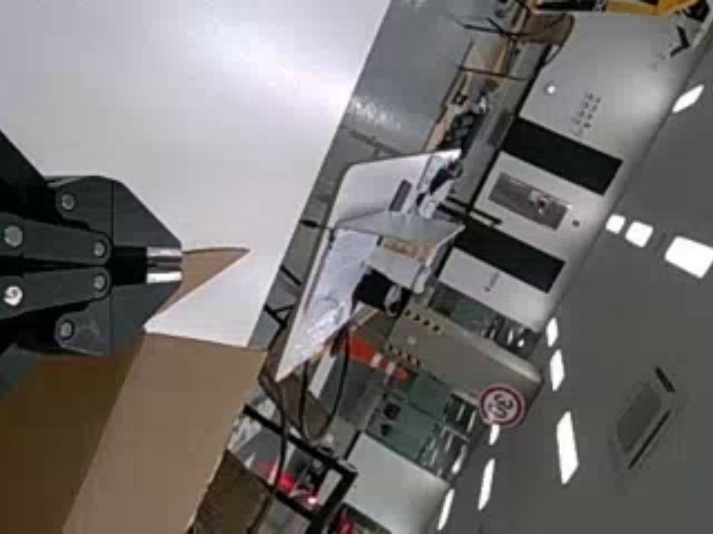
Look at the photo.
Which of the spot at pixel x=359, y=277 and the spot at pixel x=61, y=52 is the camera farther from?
The spot at pixel x=359, y=277.
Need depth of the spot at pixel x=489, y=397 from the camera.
~492 cm.
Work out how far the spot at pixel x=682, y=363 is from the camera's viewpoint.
~373 cm.
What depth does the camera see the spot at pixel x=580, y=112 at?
~901 cm.
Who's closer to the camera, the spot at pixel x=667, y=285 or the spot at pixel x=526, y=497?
The spot at pixel x=667, y=285.
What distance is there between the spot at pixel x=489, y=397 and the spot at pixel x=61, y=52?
~510 cm.
